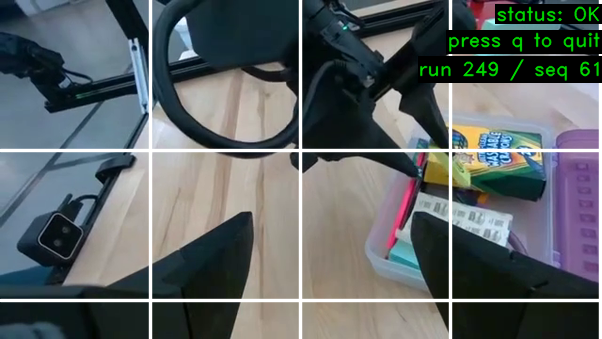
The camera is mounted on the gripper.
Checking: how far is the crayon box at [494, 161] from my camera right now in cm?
28.3 centimeters
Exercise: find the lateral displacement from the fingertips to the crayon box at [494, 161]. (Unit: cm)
16.9 centimeters to the right
